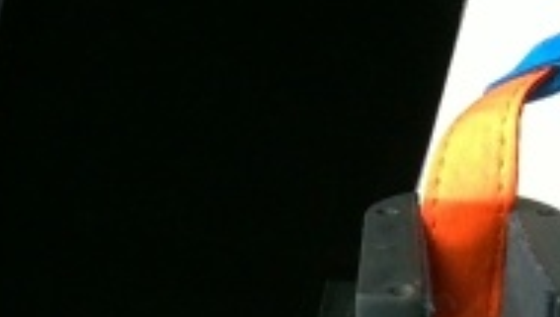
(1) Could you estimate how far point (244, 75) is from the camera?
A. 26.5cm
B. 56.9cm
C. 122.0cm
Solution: C
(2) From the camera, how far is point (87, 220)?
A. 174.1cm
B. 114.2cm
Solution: B
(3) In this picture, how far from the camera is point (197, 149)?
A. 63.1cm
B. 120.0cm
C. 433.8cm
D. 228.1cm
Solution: B
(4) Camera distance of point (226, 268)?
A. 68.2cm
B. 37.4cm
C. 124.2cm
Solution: C
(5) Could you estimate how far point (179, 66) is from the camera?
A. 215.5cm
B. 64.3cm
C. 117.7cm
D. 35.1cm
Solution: C
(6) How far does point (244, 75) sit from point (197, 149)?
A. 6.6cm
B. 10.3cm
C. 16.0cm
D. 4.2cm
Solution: C
